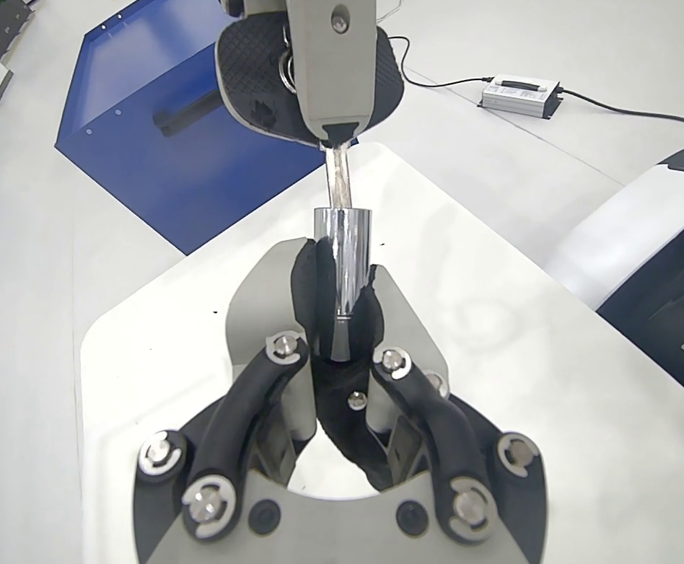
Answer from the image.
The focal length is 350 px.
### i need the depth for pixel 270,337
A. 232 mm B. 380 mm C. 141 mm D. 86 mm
D

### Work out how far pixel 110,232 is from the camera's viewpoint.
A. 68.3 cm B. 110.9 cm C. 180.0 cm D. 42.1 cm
C

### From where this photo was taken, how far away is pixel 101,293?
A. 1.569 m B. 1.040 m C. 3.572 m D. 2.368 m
A

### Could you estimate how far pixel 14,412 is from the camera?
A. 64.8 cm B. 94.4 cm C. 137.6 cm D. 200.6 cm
C

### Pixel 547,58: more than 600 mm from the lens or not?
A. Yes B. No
A

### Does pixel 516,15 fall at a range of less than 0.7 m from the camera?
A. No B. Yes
A

